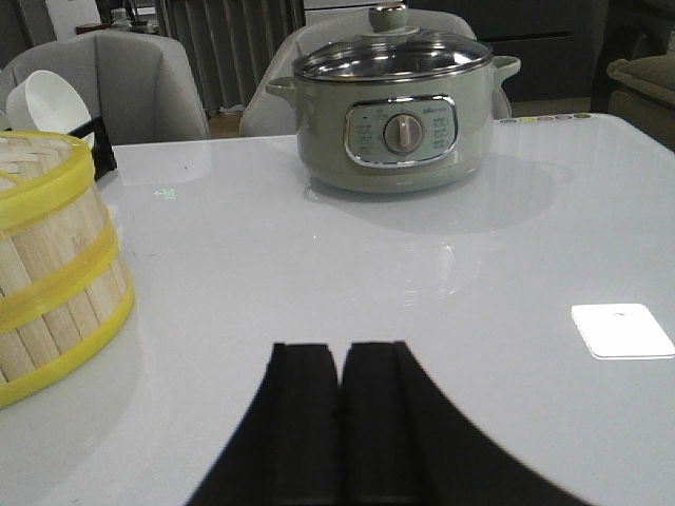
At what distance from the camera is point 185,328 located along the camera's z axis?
0.423m

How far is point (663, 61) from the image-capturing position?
4.600 feet

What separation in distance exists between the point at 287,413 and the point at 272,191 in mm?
589

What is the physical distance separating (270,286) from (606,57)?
2.069 meters

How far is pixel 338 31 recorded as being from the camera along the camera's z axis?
0.996 meters

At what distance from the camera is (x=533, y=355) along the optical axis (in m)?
0.360

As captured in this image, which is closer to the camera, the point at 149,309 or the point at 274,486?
the point at 274,486

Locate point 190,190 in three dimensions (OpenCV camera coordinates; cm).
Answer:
(-19.1, -6.7, 69.1)

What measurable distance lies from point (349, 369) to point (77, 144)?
1.328 ft

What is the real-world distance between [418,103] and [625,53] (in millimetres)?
1773

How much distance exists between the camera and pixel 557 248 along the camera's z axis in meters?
0.482

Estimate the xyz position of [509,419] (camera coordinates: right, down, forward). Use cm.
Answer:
(10.6, 10.7, 31.4)

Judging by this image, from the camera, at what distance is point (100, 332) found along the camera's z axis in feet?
1.334

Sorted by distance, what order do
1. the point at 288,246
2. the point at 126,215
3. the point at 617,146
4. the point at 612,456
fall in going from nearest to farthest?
the point at 612,456, the point at 288,246, the point at 126,215, the point at 617,146

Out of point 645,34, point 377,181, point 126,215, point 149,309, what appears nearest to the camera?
point 149,309

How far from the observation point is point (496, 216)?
0.551 meters

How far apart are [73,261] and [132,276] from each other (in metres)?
0.125

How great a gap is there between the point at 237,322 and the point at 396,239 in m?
0.184

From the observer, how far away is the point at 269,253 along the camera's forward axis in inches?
20.52

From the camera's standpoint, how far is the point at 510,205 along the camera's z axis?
572 mm

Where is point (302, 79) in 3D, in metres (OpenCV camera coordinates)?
(-0.036, -0.182, 0.587)

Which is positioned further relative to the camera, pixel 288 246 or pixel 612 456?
pixel 288 246

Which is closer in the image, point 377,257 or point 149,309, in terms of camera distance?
point 149,309
